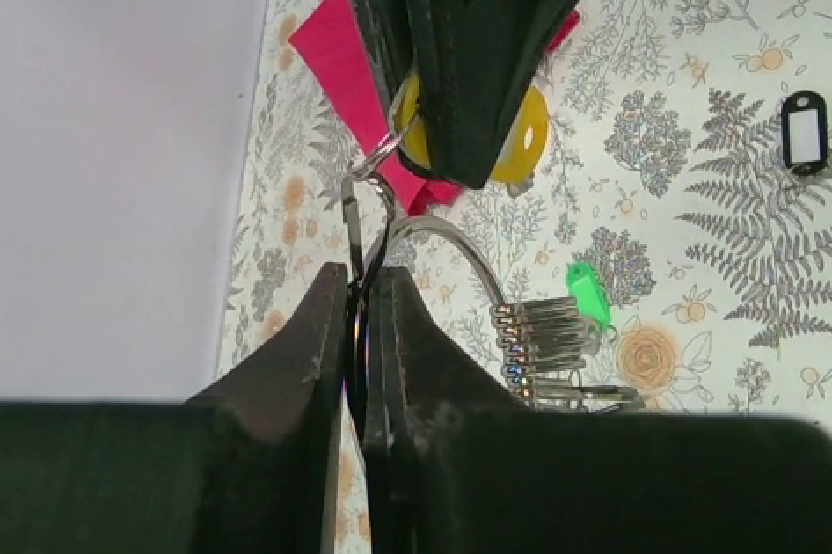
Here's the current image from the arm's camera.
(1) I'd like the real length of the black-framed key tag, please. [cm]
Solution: It comes to about 4.8 centimetres.
